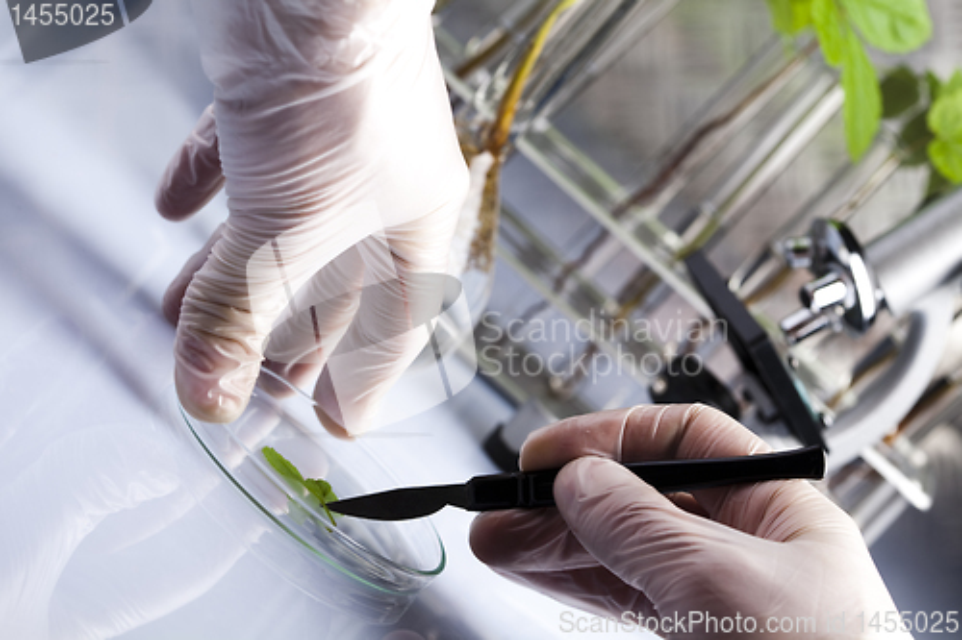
Between the green seedling in petri dish @ (x=303, y=483) and the plant leaf in background @ (x=859, y=97), the lens is nearest to the green seedling in petri dish.
The true length of the glass petri dish @ (x=301, y=525), not its pixel size, is 10.7 cm.
The object referred to as the plant leaf in background @ (x=859, y=97) is roughly 5.5 cm long.
The actual distance between the green seedling in petri dish @ (x=303, y=483) and the white latex glove @ (x=683, y=533) is close to 12.6 cm.
By my estimate, the white latex glove @ (x=683, y=533) is 29.3 cm from the camera.
